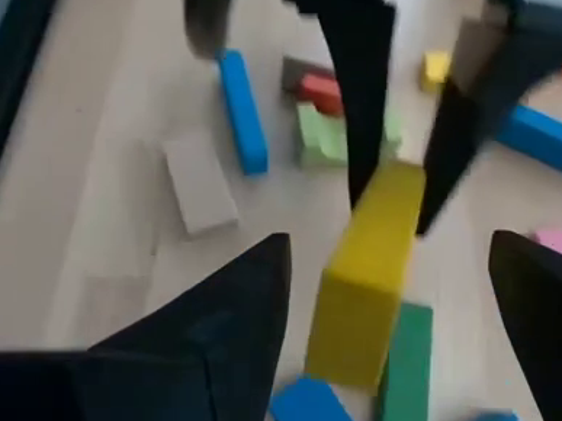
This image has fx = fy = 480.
Input: For a two-finger grasp, how wide is the yellow arch block @ (x=357, y=309)? Use a full sentence.
Output: Width-wise, the yellow arch block @ (x=357, y=309) comes in at 1.5 cm.
